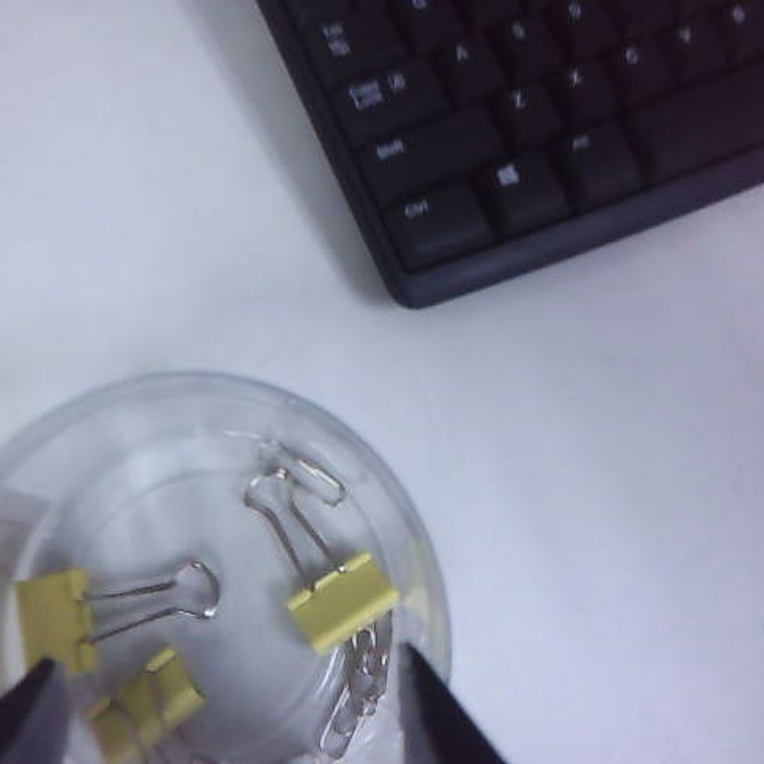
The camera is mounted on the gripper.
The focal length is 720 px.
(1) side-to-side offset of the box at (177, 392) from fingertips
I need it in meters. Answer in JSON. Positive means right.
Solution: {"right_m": -0.028}
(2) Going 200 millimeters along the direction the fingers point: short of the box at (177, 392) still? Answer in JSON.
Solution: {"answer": false}
